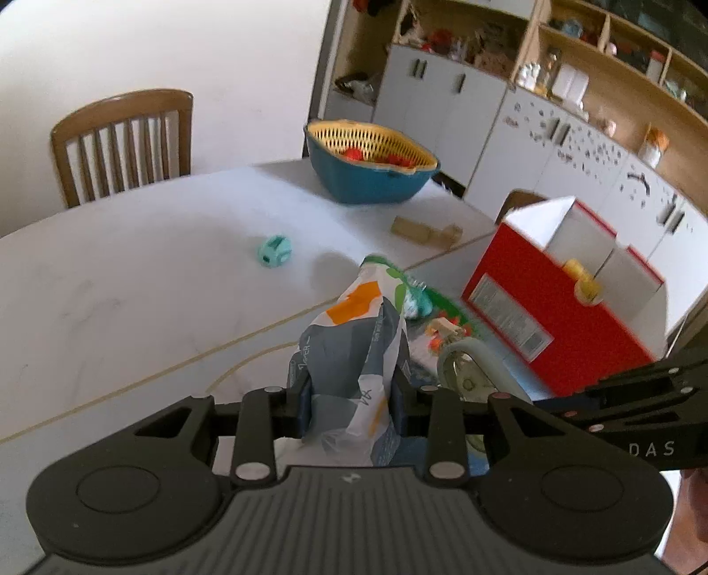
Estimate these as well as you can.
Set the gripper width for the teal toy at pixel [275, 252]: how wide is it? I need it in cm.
3.8 cm.
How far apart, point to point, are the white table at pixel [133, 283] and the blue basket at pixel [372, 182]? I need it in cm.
29.9 cm.
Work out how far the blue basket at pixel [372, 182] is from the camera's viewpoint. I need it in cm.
39.9 cm.
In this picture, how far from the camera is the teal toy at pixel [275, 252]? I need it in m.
0.320 m.
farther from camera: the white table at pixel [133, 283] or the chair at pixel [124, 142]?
The chair.
